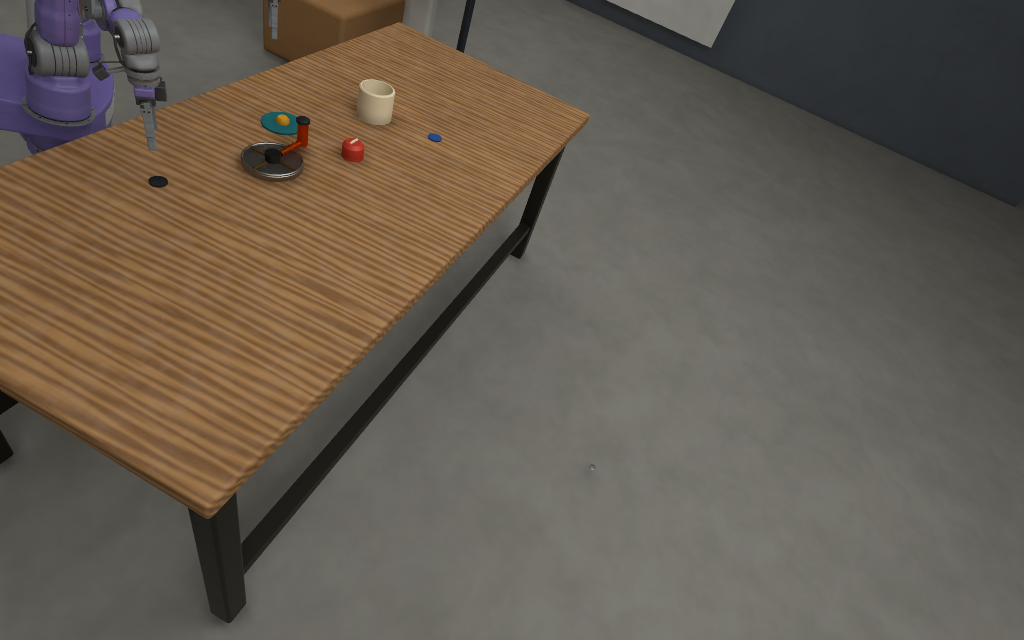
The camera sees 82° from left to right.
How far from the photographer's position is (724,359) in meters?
2.987

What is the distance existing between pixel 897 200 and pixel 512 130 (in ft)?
14.801

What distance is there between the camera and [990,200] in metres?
5.924

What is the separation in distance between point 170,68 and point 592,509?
337.7 centimetres

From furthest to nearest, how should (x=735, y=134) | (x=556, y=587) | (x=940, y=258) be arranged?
(x=735, y=134), (x=940, y=258), (x=556, y=587)

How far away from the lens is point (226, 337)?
125.5 cm

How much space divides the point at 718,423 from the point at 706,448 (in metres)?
0.180

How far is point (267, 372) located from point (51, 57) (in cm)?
109.9

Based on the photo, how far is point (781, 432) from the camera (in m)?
2.734

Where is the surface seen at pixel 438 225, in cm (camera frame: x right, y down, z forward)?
(-21.8, -28.0, 173.3)

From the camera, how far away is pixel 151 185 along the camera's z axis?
150.7 centimetres

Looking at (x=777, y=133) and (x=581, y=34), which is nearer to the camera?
(x=777, y=133)

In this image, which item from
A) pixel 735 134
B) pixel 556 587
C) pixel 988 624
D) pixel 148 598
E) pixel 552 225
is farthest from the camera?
pixel 735 134

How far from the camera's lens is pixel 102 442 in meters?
1.035

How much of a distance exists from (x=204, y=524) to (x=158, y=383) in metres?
0.305

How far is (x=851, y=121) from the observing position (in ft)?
20.142

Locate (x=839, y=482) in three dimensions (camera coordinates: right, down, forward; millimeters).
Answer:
(1465, 727, 2617)

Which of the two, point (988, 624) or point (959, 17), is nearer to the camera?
point (988, 624)

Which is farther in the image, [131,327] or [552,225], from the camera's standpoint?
[552,225]

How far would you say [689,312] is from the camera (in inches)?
125.20

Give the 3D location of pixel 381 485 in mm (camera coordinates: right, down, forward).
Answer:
(-446, 566, 2001)

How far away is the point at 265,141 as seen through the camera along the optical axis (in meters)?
1.779

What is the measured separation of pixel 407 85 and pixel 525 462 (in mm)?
1533
